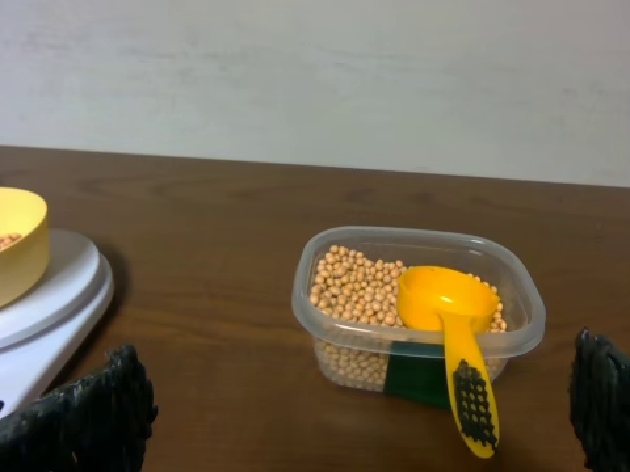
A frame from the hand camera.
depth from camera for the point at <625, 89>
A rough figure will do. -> Somewhere near 21 inches.
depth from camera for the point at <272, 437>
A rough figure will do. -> Somewhere near 10 inches.
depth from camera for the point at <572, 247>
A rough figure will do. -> Somewhere near 18 inches.
